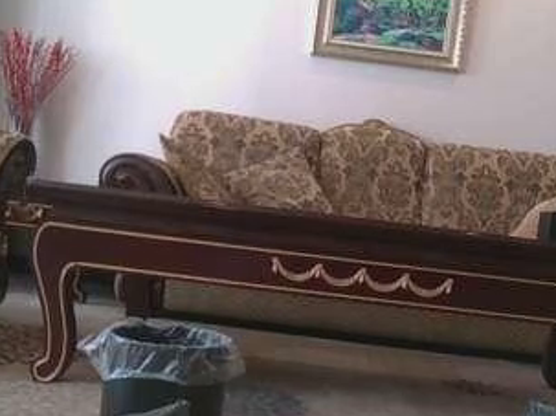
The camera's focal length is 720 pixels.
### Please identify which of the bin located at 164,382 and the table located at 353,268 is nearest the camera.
bin

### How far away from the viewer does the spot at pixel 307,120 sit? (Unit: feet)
12.8

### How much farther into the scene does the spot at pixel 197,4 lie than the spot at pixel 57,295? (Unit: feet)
6.9

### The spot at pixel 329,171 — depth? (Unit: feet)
11.7

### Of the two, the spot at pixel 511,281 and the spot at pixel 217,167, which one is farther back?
spot at pixel 217,167

